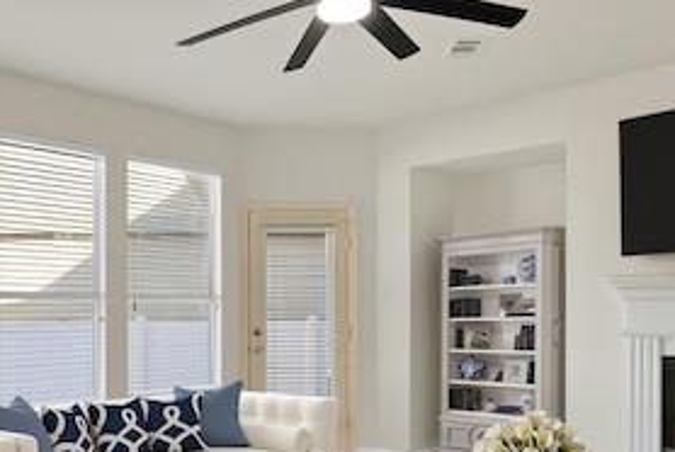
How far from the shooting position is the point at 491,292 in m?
6.50

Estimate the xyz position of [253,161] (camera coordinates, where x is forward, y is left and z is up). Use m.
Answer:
(6.50, 0.73, 0.53)

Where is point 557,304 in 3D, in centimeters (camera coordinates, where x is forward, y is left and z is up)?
(604, -170, -65)

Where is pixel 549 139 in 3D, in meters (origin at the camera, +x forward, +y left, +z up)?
(5.61, -1.48, 0.58)

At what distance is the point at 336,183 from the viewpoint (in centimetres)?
660

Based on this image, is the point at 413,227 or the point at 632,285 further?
the point at 413,227

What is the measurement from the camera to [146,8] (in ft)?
12.9

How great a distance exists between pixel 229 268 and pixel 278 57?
207 centimetres

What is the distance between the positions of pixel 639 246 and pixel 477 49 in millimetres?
1598

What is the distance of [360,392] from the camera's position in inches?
252

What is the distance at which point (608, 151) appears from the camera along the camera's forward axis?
531 centimetres

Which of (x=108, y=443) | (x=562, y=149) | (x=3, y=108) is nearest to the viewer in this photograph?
(x=108, y=443)

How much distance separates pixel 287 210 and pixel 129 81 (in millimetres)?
1869

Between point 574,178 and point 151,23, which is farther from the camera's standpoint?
point 574,178

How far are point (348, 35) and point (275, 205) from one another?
2.26m

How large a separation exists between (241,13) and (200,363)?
9.81 feet

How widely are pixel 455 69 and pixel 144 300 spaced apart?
276 centimetres

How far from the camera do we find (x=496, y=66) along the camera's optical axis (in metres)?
5.07

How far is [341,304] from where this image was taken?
6.47 m

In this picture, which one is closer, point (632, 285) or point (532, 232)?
point (632, 285)

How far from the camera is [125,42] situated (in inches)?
173

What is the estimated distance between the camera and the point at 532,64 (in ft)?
16.5

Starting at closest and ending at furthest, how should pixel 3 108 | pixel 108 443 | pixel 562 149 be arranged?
pixel 108 443
pixel 3 108
pixel 562 149
